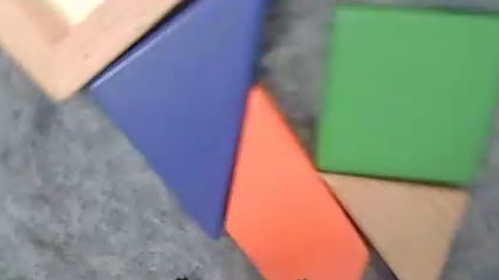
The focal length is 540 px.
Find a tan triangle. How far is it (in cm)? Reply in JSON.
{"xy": [410, 229], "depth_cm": 13.2}
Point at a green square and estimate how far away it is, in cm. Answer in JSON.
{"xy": [418, 92], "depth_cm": 11.6}
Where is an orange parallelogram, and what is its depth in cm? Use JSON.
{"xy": [293, 213], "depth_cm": 13.3}
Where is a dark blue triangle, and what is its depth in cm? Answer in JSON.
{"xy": [193, 105], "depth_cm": 11.8}
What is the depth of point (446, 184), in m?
0.13
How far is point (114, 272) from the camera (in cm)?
15.2
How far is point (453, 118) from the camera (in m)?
0.12
